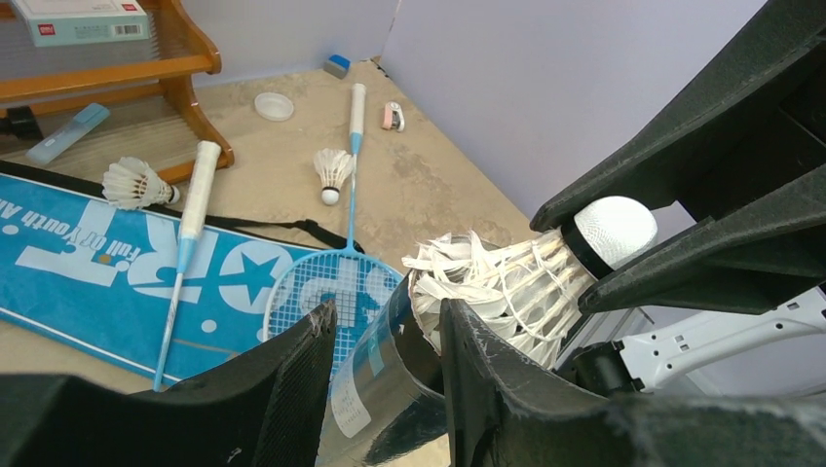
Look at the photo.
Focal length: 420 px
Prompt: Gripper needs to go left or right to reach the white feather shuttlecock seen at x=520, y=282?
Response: right

